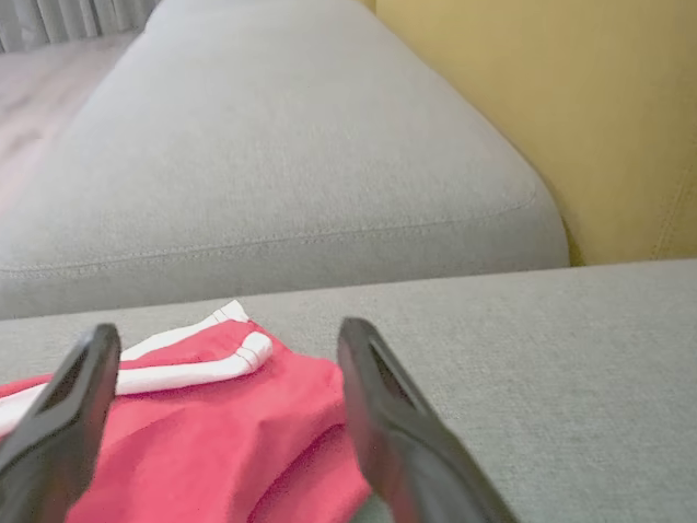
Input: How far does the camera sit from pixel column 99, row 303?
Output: About 44.3 cm.
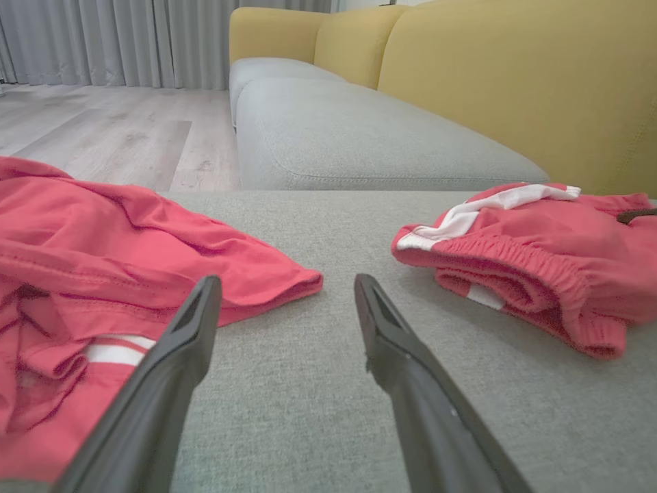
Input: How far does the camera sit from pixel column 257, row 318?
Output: About 17.7 cm.
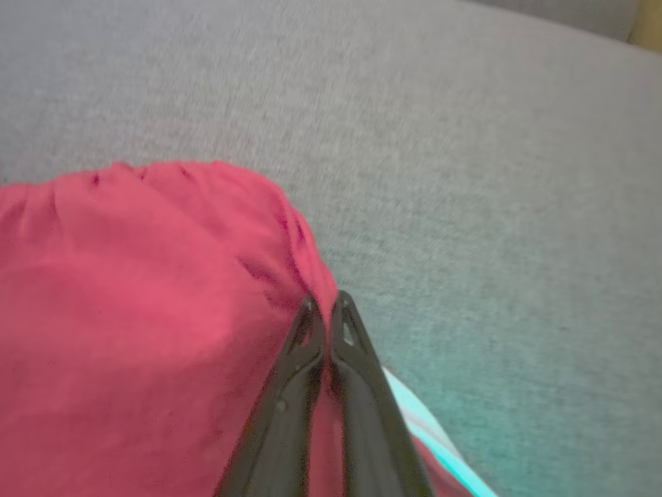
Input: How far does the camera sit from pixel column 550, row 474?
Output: About 9.8 cm.
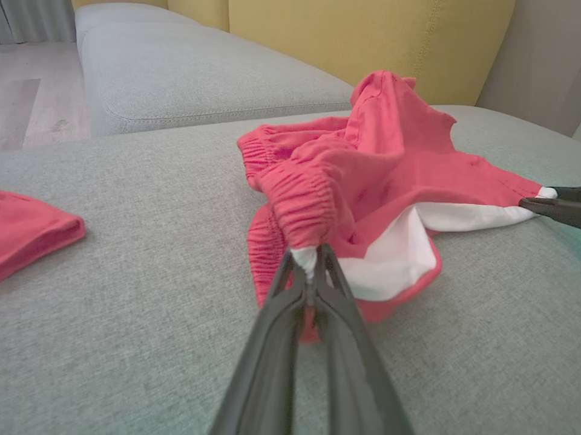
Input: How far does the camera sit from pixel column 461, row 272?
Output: About 17.2 cm.
